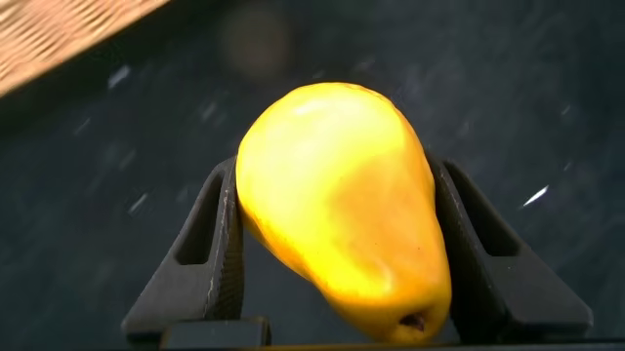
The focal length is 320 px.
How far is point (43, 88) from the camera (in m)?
0.188
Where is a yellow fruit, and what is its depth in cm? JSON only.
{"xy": [335, 180], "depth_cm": 8.1}
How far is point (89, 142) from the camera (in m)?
0.195
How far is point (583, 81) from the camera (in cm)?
26.0
